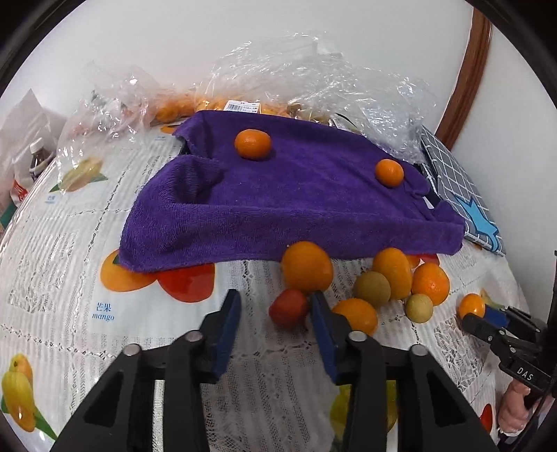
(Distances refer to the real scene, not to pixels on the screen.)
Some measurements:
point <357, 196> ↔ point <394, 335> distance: 15.7 centimetres.
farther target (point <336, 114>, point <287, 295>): Point <336, 114>.
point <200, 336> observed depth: 7.5 centimetres.
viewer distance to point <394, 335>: 13.2 centimetres.
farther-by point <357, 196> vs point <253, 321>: 10.9 centimetres.
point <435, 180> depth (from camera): 31.3 centimetres.
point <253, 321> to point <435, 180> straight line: 40.8 centimetres.
